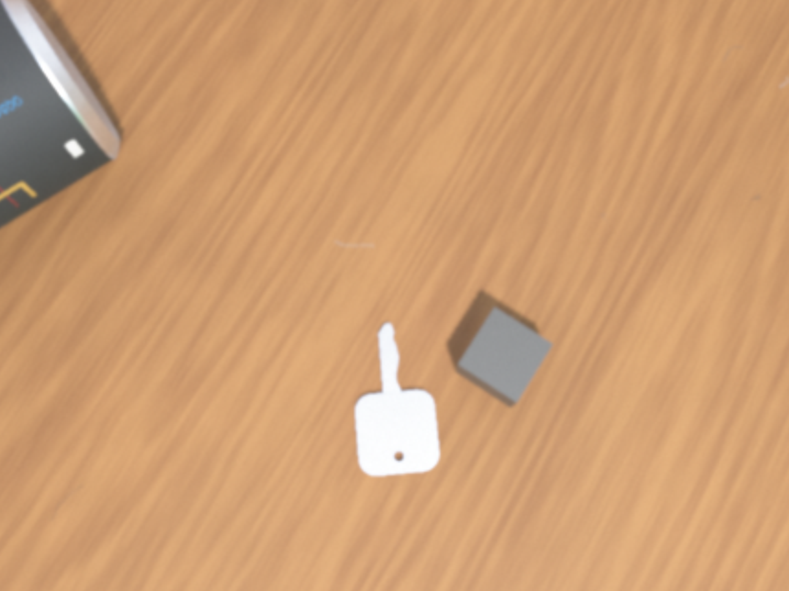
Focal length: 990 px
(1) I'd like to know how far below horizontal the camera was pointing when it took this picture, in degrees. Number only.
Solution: 79
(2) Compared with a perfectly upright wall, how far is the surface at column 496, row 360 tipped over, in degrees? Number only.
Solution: 90
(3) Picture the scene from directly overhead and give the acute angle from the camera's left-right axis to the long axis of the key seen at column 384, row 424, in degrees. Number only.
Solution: 85
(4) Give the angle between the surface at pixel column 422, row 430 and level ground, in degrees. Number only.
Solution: 0
